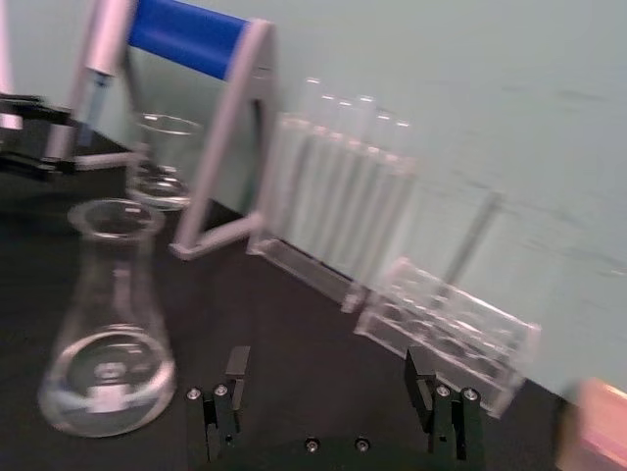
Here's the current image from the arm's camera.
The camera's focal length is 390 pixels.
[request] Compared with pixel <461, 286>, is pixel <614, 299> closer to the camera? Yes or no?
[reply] yes
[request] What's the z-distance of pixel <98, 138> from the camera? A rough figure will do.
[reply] ~734mm
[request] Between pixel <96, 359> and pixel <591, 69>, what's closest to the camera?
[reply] pixel <96, 359>
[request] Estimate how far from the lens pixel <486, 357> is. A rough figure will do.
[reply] ~420mm
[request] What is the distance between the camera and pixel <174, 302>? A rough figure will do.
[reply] ~390mm
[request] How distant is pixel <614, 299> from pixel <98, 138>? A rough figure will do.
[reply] ~829mm
